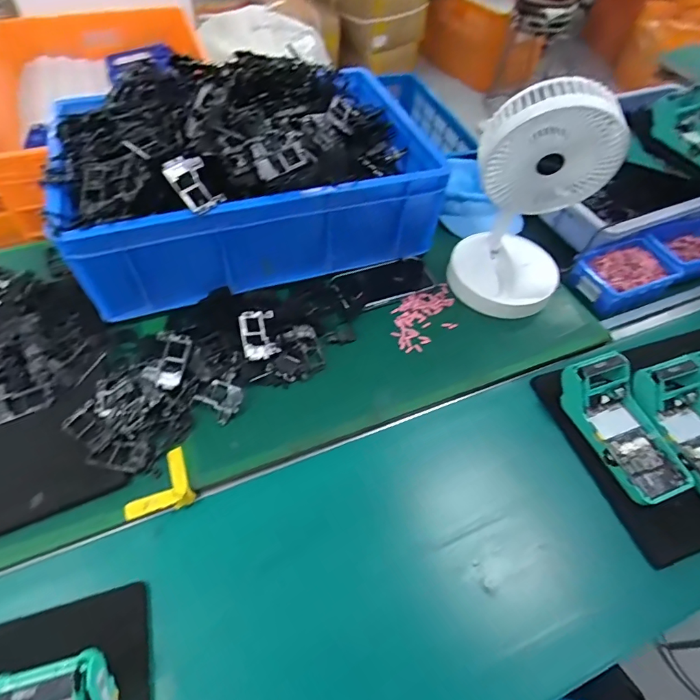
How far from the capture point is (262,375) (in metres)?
0.569

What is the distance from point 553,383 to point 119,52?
137.8 centimetres

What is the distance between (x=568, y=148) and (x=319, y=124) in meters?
0.314

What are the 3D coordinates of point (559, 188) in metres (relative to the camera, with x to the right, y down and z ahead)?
(0.283, -0.219, 0.607)

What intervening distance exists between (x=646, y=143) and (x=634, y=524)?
690mm

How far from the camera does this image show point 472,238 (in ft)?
2.351

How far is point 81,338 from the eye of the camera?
1.921 feet

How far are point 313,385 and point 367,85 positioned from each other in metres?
0.562

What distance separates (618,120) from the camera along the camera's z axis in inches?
18.50

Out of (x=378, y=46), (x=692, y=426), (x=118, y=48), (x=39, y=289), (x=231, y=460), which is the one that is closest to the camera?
(x=231, y=460)

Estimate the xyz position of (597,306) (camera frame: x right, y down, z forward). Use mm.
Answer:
(382, -67, 693)

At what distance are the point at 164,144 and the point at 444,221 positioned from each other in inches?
17.78

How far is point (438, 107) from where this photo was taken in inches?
73.16

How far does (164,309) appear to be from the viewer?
62.5cm

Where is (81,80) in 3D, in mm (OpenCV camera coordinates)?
(-707, -711, 1184)

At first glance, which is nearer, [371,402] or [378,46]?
[371,402]

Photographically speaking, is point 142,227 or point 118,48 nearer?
point 142,227

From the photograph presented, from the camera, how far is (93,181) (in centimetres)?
54.9

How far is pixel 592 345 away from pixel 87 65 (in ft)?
4.626

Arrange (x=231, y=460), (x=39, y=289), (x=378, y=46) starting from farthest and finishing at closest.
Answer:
(x=378, y=46) → (x=39, y=289) → (x=231, y=460)

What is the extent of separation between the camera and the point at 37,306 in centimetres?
61.4

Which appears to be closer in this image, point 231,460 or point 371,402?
point 231,460

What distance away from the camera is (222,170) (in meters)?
0.538
